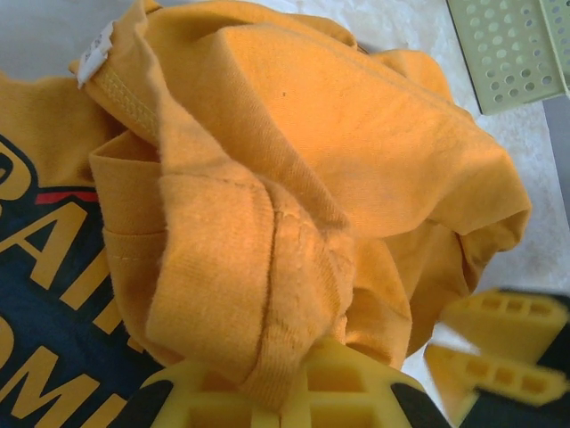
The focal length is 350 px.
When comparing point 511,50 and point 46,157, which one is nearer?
point 46,157

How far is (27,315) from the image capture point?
0.121m

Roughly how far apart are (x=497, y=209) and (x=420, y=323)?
84 millimetres

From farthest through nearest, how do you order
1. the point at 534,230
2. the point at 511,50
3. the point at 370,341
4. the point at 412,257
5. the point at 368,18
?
the point at 534,230, the point at 511,50, the point at 368,18, the point at 412,257, the point at 370,341

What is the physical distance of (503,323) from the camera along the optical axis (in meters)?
0.189

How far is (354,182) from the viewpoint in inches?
5.43

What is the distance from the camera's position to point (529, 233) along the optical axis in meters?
0.456

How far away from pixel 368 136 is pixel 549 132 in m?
0.660

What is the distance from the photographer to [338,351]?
7.7 cm

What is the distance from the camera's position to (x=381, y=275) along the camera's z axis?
0.527 feet

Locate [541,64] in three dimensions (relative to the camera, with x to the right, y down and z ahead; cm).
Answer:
(27.0, -15.6, 35.6)

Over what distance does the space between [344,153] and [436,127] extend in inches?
2.02

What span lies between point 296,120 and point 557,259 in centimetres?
56.1

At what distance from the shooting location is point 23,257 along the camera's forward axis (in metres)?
0.123

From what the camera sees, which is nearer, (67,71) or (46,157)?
(46,157)

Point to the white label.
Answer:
(93, 55)

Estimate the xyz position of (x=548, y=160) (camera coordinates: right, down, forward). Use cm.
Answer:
(42.0, -8.7, 54.1)

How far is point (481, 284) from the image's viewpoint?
0.360 m
